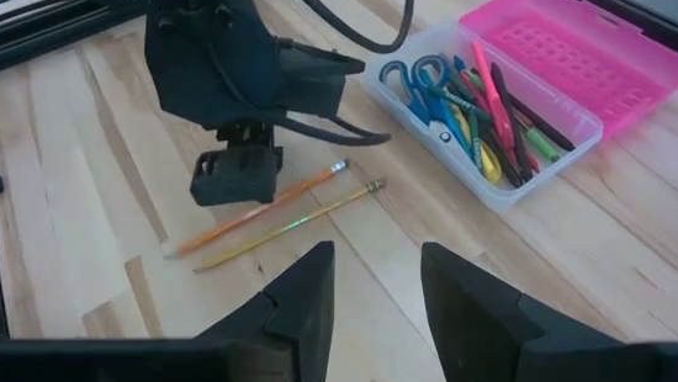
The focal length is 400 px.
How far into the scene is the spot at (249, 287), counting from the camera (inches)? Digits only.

13.3

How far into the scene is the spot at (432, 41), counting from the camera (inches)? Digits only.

18.0

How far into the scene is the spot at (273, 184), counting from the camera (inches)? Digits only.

11.3

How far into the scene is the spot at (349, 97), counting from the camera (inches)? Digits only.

17.9

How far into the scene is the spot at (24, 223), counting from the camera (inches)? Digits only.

15.4

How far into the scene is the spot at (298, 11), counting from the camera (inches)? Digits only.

21.9

